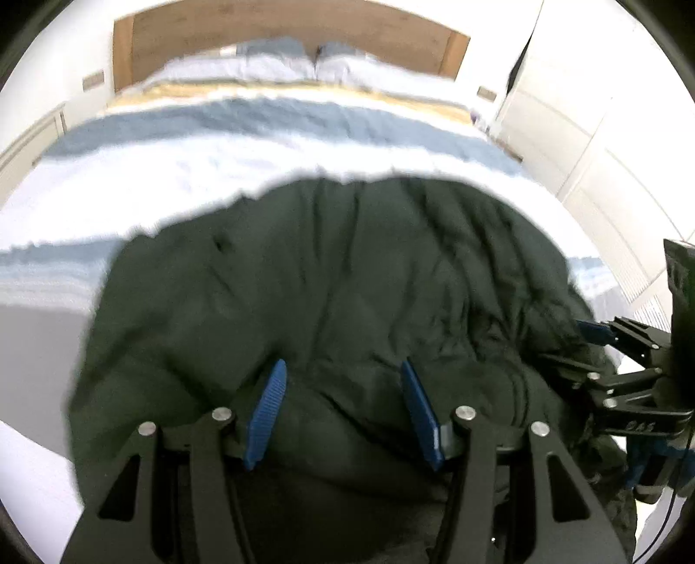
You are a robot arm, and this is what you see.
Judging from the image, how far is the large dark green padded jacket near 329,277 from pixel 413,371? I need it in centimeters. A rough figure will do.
roughly 7 cm
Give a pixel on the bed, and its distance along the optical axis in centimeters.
216,143, 38 cm
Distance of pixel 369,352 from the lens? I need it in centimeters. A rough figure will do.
roughly 13 cm
